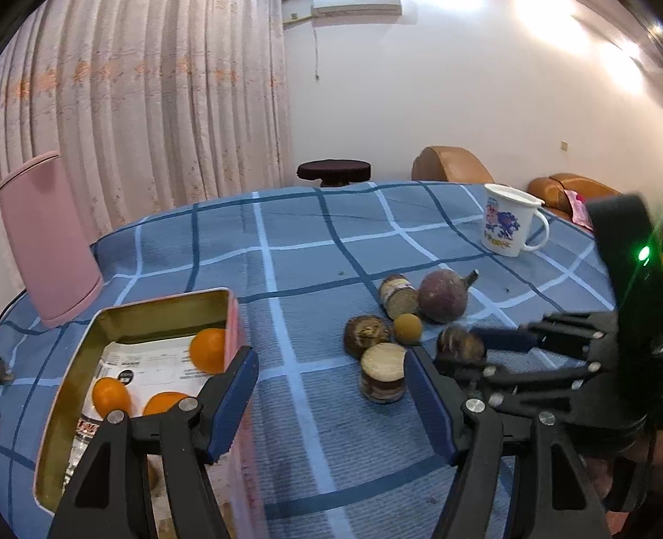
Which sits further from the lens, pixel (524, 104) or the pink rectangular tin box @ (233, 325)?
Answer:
pixel (524, 104)
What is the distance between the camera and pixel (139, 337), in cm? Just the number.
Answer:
21.1
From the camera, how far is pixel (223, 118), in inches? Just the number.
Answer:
56.1
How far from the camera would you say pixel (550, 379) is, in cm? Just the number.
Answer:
8.8
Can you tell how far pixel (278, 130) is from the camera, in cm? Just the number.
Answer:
213.1
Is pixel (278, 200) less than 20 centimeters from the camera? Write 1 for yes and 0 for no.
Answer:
0
